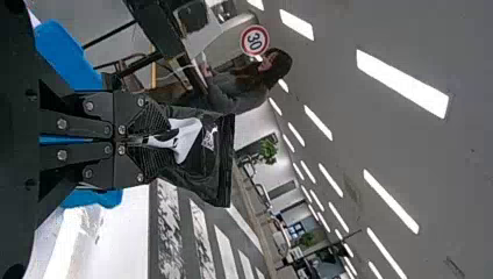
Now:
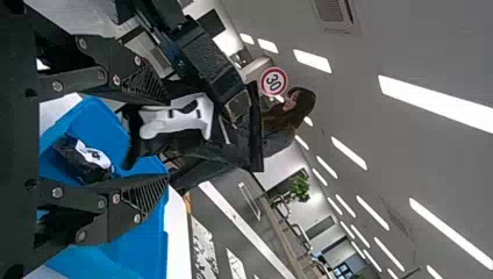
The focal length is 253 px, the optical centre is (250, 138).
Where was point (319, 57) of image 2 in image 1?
[303, 22]
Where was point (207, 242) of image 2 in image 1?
[171, 191]
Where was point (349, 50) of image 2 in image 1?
[334, 19]
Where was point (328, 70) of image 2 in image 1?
[311, 37]
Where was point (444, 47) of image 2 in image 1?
[420, 30]
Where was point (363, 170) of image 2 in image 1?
[329, 140]
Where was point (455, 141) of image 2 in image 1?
[411, 122]
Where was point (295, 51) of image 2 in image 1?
[282, 12]
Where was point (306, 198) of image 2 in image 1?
[272, 161]
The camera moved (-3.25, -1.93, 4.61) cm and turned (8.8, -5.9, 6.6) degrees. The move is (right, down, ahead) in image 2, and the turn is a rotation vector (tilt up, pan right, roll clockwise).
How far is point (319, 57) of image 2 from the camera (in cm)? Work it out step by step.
Match in image 1: (303, 22)
Lens distortion: small
With the camera's turn undone = (303, 22) rotated by (-8.8, 5.9, -6.6) degrees = (316, 58)
Disparity in x = 316 - 319 = -3 px, too small to triangulate
Estimated depth ~ 417.5 cm
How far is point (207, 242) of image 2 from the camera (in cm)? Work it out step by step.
Match in image 1: (171, 191)
Lens distortion: small
With the camera's turn undone = (171, 191) rotated by (-8.8, 5.9, -6.6) degrees = (205, 239)
Disparity in y = 239 - 242 = -3 px, too small to triangulate
Estimated depth ~ 266.5 cm
